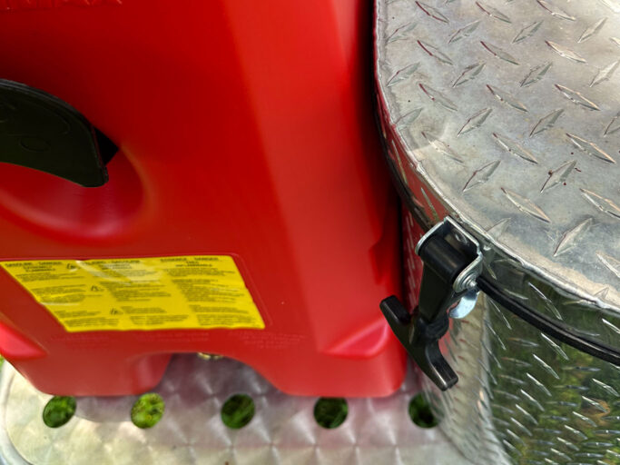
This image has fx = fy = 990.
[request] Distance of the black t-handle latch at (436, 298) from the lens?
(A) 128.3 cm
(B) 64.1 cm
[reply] B
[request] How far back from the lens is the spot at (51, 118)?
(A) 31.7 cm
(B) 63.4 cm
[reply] B
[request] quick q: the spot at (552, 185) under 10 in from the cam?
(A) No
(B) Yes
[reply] A
